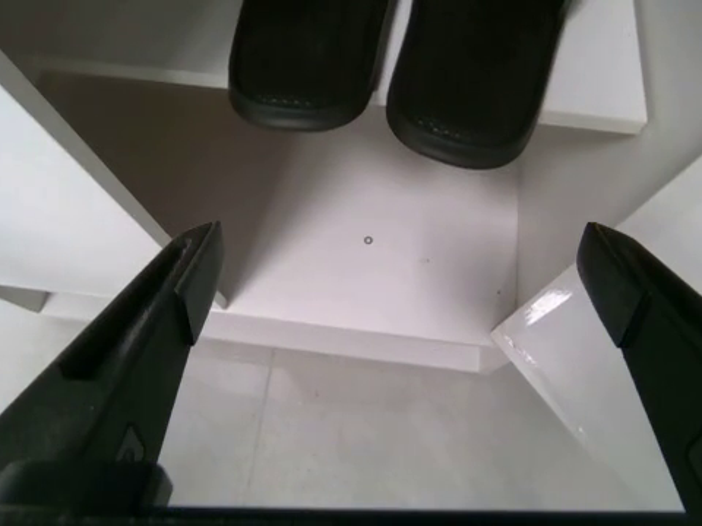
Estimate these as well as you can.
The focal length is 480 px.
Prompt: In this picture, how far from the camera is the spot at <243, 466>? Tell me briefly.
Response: The spot at <243, 466> sits 18.9 inches from the camera.

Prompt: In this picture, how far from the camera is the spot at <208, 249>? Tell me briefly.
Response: The spot at <208, 249> sits 4.6 inches from the camera.

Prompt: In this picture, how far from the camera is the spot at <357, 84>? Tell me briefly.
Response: The spot at <357, 84> sits 8.3 inches from the camera.

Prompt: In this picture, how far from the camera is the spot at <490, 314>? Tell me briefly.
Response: The spot at <490, 314> sits 15.0 inches from the camera.

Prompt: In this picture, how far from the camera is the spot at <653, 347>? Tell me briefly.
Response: The spot at <653, 347> sits 3.6 inches from the camera.

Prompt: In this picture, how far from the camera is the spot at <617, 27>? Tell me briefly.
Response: The spot at <617, 27> sits 8.5 inches from the camera.

